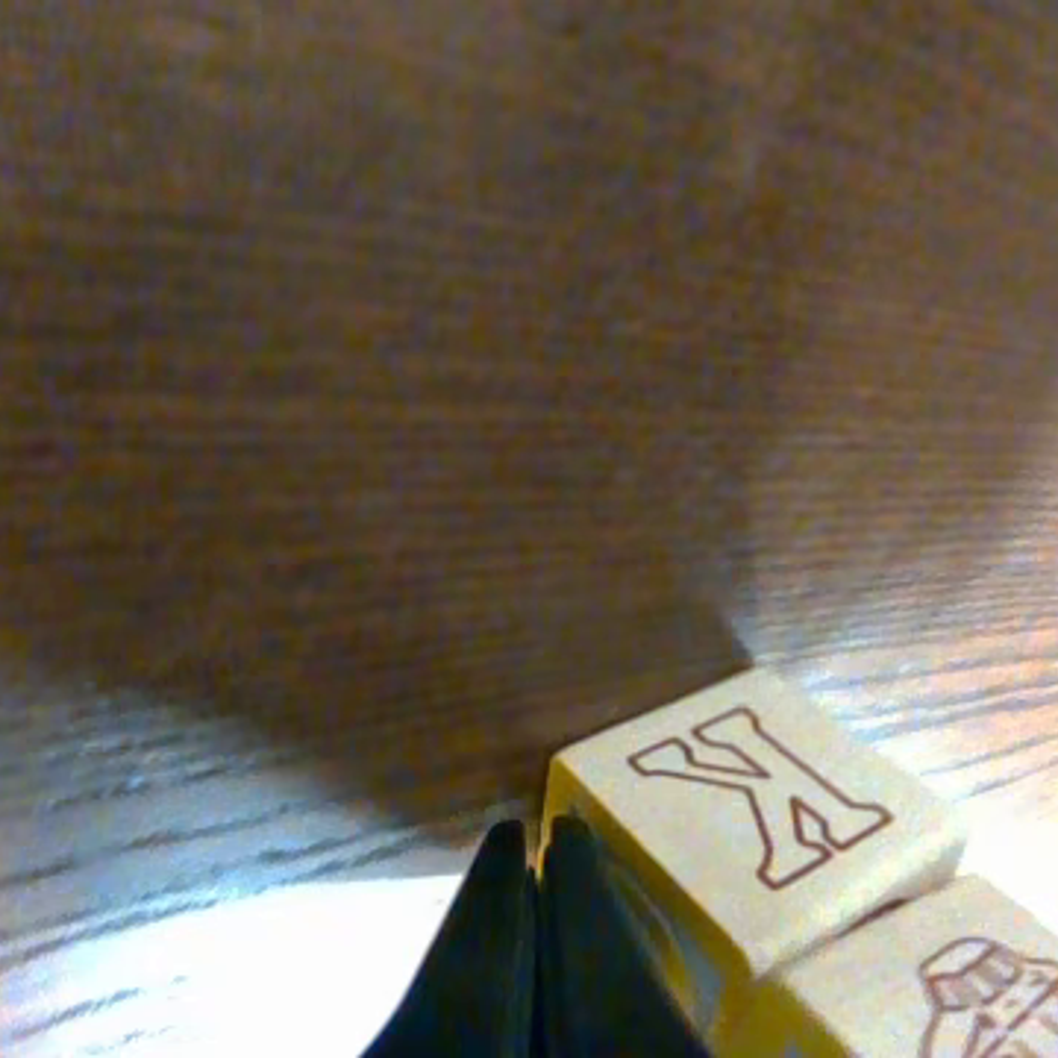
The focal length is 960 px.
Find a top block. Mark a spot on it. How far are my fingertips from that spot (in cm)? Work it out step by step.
Where the fingertips would meet: at (537, 869), depth: about 9.5 cm
Top block: at (768, 833), depth: about 9.4 cm
Forward = object depth - fingertip depth = 9.4 - 9.5 = -0.1 cm
Right of the fingertips: about 2.3 cm
Down from the fingertips: about -0.4 cm
Distance = sqrt(forward^2 + right^2 + down^2) = sqrt((-0.1)^2 + 2.3^2 + (-0.4)^2) = 2.3 cm
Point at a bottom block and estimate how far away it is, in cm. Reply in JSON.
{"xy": [950, 983], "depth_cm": 8.3}
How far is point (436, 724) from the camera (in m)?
0.087
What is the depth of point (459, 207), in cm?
6.6
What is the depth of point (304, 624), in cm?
7.4
